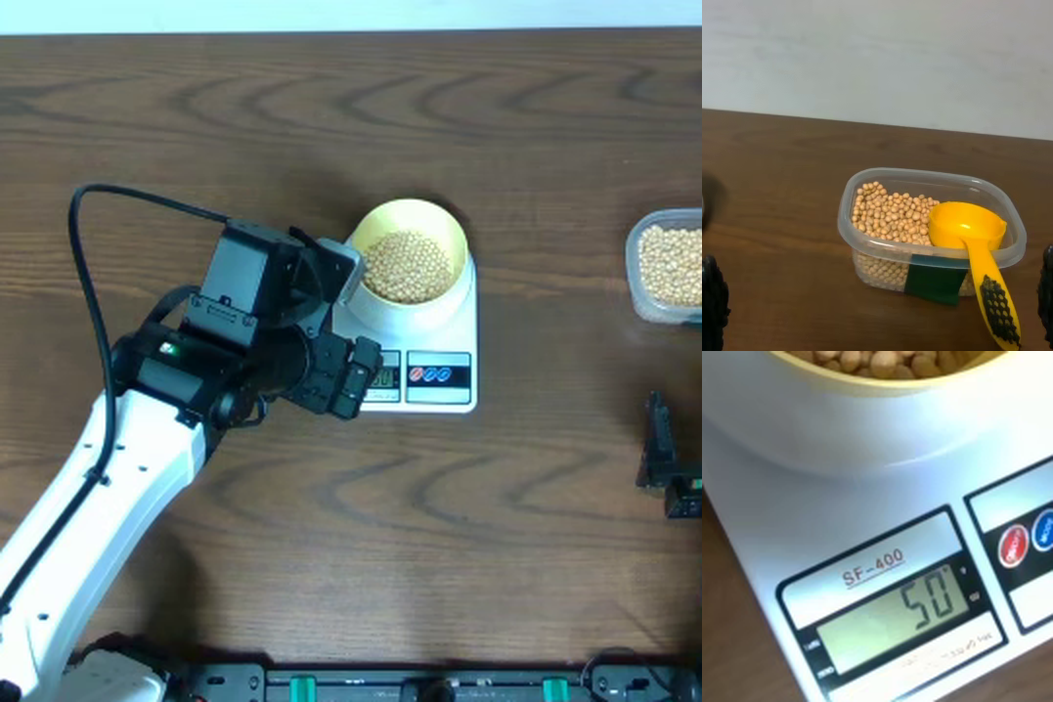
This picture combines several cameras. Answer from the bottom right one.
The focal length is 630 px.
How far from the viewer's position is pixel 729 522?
215 millimetres

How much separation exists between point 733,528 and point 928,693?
88 mm

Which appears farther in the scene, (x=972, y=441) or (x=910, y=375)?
(x=972, y=441)

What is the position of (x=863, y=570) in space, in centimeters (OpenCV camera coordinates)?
(-0.4, 1.6, 22.0)

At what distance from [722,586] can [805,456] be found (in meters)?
0.062

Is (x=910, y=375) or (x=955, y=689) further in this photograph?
(x=955, y=689)

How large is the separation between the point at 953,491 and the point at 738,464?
0.075m

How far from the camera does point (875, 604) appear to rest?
0.220 meters

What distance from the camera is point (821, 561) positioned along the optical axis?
21.7 centimetres

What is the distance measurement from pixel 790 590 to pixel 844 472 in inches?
1.73

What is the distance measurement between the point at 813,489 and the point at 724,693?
8.1cm

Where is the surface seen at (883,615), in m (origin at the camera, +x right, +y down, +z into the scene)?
(0.002, 0.031, 0.220)

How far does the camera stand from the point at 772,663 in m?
0.232

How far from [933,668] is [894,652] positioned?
0.051ft

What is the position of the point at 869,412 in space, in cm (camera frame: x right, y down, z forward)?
(-0.2, -3.6, 20.3)

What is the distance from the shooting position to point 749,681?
0.230m

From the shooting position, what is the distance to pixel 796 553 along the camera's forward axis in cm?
21.6

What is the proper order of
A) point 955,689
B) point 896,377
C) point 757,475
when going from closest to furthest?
point 896,377 → point 757,475 → point 955,689

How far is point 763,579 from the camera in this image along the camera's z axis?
0.214 meters

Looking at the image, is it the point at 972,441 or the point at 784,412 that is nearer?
the point at 784,412

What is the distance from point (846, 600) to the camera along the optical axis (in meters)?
0.218

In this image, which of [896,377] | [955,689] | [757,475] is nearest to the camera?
[896,377]

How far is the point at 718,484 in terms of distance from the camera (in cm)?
21.6
